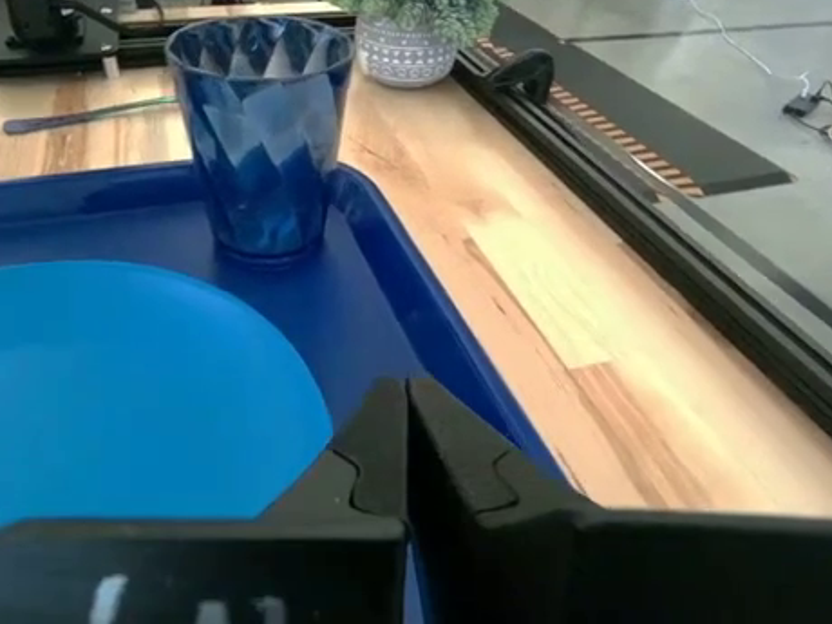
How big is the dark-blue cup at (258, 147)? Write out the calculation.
True span ≈ 12.6 cm
Opposite edges: (258, 18), (258, 259)
Span in the image = 259 - 18 = 241 px
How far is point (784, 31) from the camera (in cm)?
309.8
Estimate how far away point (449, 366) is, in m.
0.27
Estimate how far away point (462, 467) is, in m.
0.07
